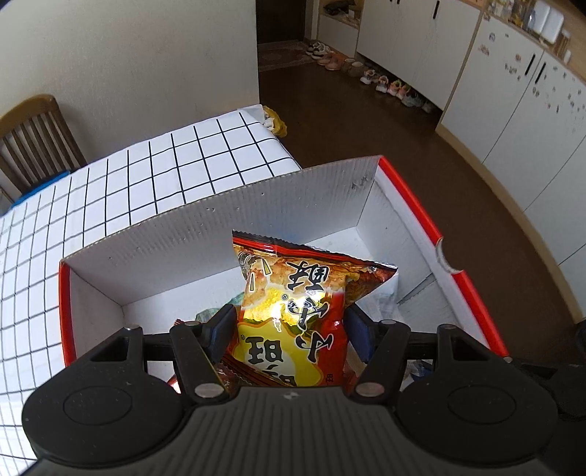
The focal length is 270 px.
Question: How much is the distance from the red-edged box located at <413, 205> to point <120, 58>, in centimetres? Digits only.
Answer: 101.2

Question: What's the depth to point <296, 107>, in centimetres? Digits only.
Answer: 160.8

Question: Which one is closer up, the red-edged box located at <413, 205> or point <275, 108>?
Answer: red-edged box located at <413, 205>

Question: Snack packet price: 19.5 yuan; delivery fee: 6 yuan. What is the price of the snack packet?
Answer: The snack packet costs 19.5 yuan.

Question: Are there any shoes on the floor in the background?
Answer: Yes, several shoes are lined up on the floor near the white cabinets.

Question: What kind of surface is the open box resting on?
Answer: It is on a table with a white surface marked by a grid of dark lines.

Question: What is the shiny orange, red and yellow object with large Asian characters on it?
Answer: A snack packet

